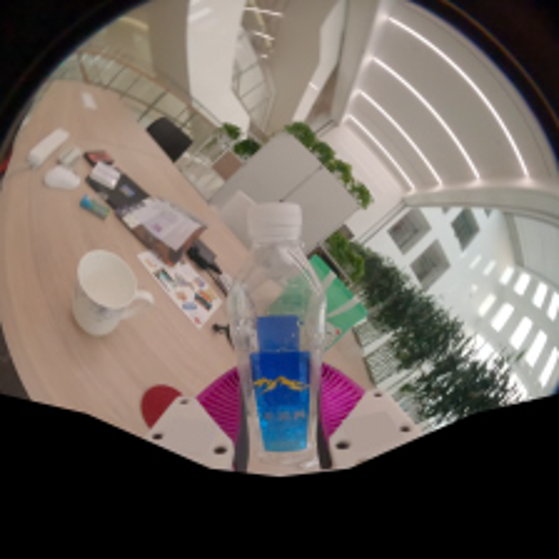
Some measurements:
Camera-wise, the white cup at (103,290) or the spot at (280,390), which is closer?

the spot at (280,390)

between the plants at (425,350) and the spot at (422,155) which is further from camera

the spot at (422,155)

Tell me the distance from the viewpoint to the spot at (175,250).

1.6 feet

